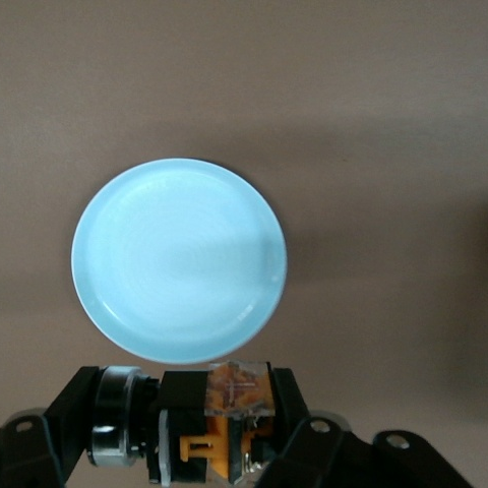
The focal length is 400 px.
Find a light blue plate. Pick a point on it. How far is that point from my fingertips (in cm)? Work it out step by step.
Where the fingertips would meet: pixel (184, 397), depth ~ 16.4 cm
Light blue plate: pixel (178, 254), depth ~ 35.3 cm
Ahead = object depth - fingertip depth = 35.3 - 16.4 = 18.9 cm
Right of the fingertips ~ -1.8 cm
Down from the fingertips ~ -5.7 cm
Distance = sqrt(ahead**2 + right**2 + down**2) = sqrt(18.9**2 + (-1.8)**2 + (-5.7)**2) = 19.8 cm
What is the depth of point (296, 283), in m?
0.372
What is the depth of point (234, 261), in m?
0.357
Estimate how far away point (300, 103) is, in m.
0.332
